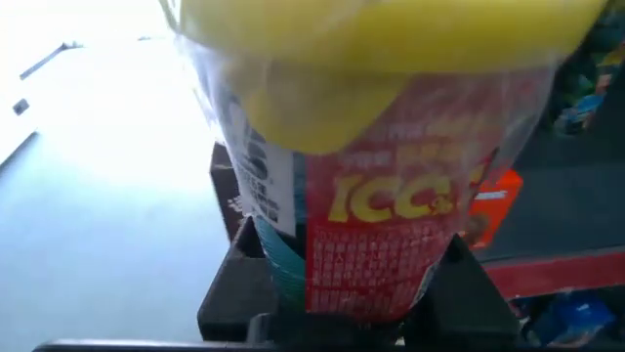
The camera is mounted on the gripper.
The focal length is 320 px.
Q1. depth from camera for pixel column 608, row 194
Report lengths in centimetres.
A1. approximately 33.0 centimetres

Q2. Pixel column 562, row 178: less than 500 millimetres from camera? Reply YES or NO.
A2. YES

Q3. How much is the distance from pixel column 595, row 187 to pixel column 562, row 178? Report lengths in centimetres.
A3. approximately 3.0 centimetres

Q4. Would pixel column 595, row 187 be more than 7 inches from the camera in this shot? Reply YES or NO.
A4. YES

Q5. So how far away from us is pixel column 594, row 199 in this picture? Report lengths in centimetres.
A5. approximately 32.4 centimetres

